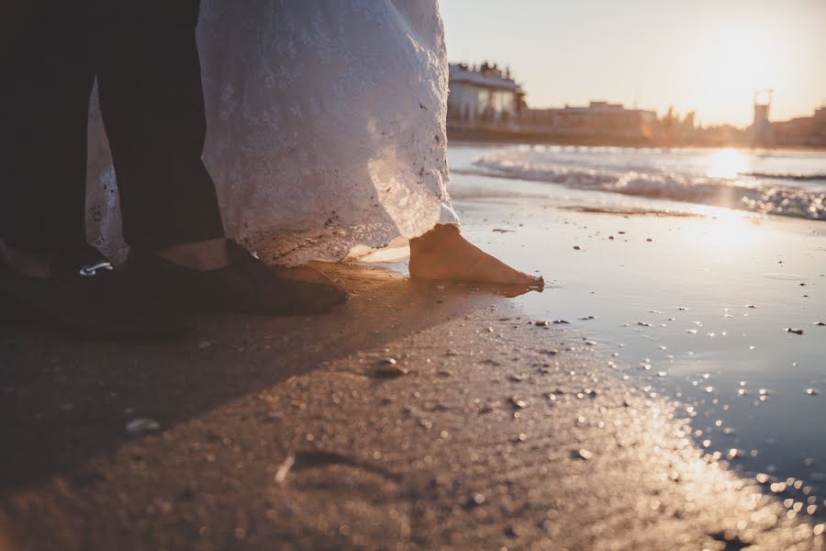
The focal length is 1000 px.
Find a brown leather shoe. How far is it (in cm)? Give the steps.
Pixel: (231, 286)
Edges: (128, 272), (345, 301)
Apparent size = sqrt((345 - 128)^2 + (301 - 272)^2) = 219 px
True size ≈ 29.0 cm
Depth = focal length * true size / apparent size = 1000 * 29.0 / 219 = 132.4 cm
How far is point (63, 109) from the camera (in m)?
1.267
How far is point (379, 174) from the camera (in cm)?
146.2
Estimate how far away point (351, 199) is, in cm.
144.3
